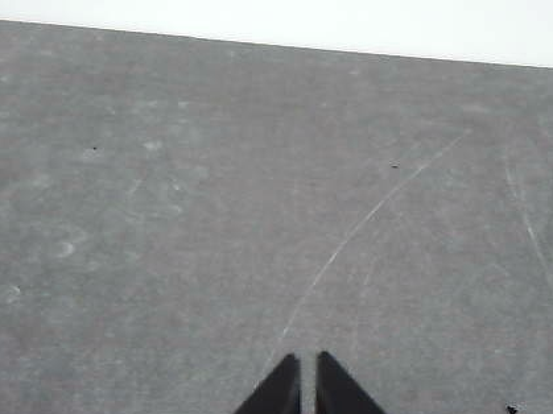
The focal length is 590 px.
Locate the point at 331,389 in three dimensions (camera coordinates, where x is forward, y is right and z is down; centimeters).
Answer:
(10.2, 1.0, 3.2)

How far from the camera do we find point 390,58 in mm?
721

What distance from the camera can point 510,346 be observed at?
1.011ft

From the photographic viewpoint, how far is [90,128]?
47.8 cm

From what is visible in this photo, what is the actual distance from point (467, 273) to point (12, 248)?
0.27 metres

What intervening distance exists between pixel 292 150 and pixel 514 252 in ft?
0.61

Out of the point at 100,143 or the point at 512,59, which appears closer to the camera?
the point at 100,143

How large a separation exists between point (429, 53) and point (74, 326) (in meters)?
0.58

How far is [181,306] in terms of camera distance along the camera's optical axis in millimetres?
312

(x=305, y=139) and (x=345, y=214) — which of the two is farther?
(x=305, y=139)

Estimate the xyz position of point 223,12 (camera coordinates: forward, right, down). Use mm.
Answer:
(697, -60, -223)

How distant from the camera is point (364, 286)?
0.34m

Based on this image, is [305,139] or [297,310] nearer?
[297,310]

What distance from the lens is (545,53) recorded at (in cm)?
73.6

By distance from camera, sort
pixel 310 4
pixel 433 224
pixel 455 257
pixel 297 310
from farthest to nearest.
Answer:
pixel 310 4 > pixel 433 224 > pixel 455 257 > pixel 297 310

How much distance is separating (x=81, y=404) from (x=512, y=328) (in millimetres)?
223

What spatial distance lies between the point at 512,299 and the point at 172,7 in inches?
20.34

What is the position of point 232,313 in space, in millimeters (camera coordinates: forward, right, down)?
(311, -23, 56)

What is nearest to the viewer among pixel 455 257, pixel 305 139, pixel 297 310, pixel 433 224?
pixel 297 310

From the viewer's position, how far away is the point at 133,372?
271 mm

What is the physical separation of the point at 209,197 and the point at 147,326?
129 mm

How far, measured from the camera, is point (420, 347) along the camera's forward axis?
301 millimetres

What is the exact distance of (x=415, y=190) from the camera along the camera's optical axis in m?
0.44
